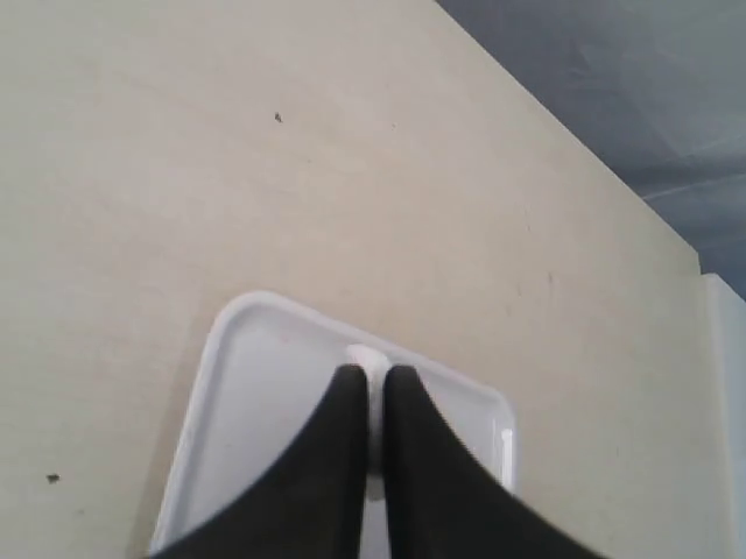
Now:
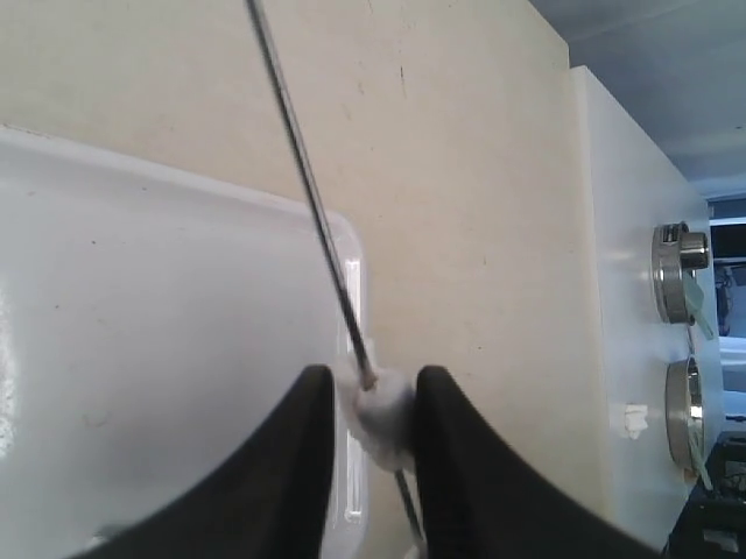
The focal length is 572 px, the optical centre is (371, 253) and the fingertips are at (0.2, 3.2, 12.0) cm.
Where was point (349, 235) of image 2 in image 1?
[504, 410]
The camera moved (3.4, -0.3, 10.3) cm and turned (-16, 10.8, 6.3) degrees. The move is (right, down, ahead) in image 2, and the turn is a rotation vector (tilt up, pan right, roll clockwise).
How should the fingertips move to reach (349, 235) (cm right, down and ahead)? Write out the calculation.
Same point in image 1: (504, 410)
Lens distortion: small
Without the rotation = (504, 410) rotated by (16, -10.8, -6.3) degrees = (398, 236)
Disparity in x = 398 − 349 = 49 px
Pixels from centre = 398 − 371 = 27 px
Depth = (focal length × move right − pixels from centre × move ahead) / disparity = (572 × 3.4 − 27 × 10.3) / 49 = (1944.8 − 278.1) / 49 = 1666.7 / 49 = 34.0 cm
Right of the camera = (x − centre x) × depth / focal length = (349 − 371) × 34.0 / 572 = -1.3 cm
Down from the camera = (y − centre y) × depth / focal length = (235 − 253) × 34.0 / 572 = -1.1 cm
From the fingertips = (right, down, depth) − fingertips = (-1.3, -1.1, 34.0) − (0.2, 3.2, 12.0) = (-1.5, -4.3, 22.0) cm
Is that point where the fingertips would close? no
